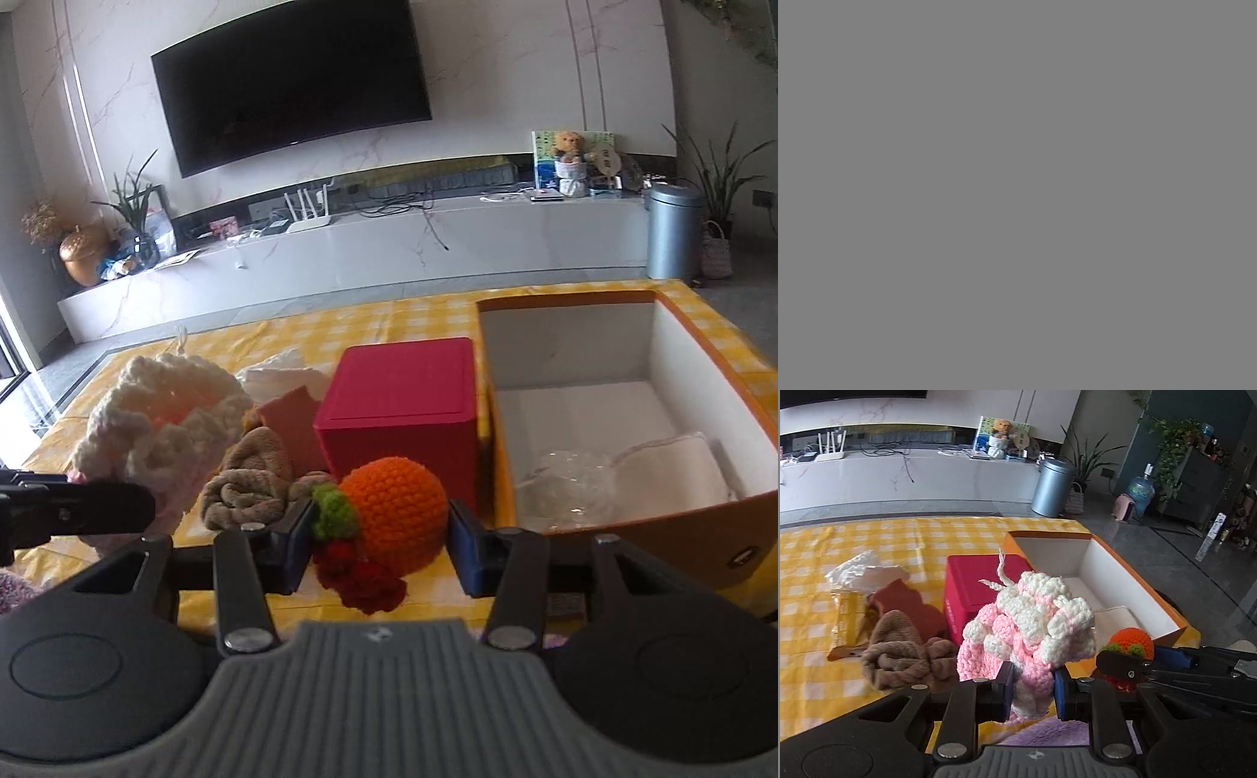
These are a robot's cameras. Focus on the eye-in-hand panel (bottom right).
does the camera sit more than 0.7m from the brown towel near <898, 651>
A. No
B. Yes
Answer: A. No
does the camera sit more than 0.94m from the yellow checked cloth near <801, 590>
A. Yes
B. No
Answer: B. No
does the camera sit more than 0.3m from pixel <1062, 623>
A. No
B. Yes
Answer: A. No
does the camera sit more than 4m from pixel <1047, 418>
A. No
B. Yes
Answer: A. No
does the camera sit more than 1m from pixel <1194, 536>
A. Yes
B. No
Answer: A. Yes
